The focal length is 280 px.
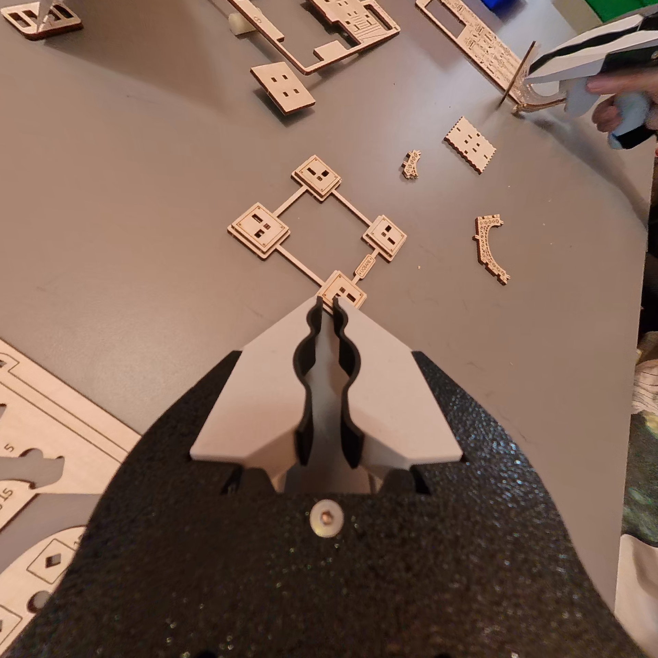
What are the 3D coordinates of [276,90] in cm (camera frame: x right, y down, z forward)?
(-3.4, -15.2, 17.6)

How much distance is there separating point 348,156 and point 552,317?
0.213m

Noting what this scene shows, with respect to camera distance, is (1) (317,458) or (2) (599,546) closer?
(1) (317,458)

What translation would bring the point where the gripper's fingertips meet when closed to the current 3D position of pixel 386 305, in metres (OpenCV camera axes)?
(0.036, -0.001, 0.023)

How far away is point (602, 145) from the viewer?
38.4 centimetres

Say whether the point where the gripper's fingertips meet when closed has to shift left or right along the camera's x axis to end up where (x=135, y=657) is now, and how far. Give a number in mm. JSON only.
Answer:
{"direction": "left", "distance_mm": 25}

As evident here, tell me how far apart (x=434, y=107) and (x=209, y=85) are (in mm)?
200

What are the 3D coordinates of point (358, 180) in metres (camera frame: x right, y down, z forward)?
(0.021, -0.105, 0.196)

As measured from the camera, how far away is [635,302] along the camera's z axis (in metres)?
0.296

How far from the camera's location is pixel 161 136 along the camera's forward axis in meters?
0.150

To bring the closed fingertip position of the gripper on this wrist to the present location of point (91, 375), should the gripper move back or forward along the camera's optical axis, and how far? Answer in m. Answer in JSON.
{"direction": "back", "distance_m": 0.041}

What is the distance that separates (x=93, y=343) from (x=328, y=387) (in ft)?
0.347

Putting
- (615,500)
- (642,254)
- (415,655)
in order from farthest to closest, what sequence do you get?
(642,254) > (615,500) > (415,655)

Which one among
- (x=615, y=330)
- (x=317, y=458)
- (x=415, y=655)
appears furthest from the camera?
(x=615, y=330)

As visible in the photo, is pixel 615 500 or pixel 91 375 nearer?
pixel 91 375

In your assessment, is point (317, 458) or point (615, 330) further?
point (615, 330)

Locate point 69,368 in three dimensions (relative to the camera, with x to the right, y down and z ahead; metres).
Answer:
(-0.103, 0.016, 0.109)

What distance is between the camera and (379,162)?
0.209 m

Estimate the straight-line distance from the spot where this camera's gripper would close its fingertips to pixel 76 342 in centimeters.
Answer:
11.2

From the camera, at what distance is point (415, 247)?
0.199 metres

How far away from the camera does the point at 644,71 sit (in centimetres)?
26.4

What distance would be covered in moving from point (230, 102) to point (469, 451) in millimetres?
224

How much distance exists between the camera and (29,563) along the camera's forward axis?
3.55 inches

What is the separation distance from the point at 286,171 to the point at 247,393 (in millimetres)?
152

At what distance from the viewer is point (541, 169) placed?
299 mm

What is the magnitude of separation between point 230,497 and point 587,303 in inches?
13.33

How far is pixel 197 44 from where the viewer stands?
17.6 centimetres
